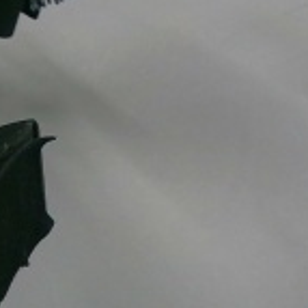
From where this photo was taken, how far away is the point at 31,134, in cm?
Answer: 9.3
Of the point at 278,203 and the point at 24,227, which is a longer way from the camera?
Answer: point at 278,203
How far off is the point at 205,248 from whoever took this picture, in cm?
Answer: 20.4
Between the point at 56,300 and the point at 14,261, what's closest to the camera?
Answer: point at 14,261
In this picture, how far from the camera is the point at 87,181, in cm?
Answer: 24.6
